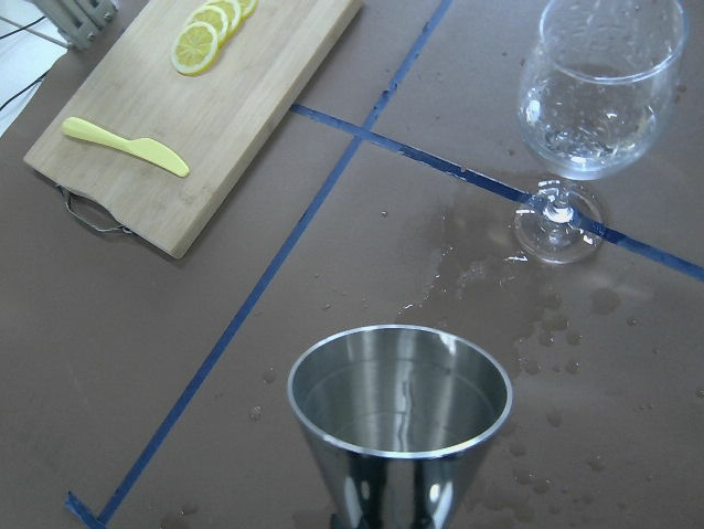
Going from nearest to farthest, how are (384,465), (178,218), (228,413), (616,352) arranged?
(384,465), (616,352), (228,413), (178,218)

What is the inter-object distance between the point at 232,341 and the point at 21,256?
26.1cm

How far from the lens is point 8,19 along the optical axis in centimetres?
86.0

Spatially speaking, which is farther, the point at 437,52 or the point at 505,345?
the point at 437,52

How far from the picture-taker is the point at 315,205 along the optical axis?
1.530 ft

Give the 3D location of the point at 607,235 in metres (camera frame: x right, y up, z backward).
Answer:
(0.198, 0.022, -0.397)

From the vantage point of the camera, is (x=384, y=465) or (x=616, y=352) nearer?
(x=384, y=465)

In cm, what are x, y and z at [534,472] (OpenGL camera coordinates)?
(12.4, -14.1, -34.8)

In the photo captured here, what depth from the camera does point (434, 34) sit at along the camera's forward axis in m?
0.509

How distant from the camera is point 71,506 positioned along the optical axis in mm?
411

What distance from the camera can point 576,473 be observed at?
34.2cm

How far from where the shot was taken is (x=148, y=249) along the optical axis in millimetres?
490

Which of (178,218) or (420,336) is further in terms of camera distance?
(178,218)

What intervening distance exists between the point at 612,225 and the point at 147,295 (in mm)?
401

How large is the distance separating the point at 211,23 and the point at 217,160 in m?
0.169

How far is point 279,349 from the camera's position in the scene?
1.386 ft

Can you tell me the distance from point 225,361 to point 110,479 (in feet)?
0.425

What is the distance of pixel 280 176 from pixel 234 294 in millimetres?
121

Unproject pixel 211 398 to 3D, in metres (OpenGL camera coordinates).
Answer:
(-0.115, -0.109, -0.420)

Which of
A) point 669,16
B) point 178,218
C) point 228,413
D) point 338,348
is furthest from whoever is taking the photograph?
point 178,218

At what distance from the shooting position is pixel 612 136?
262 mm

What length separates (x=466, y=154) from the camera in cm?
45.1

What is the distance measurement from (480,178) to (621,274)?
0.135m
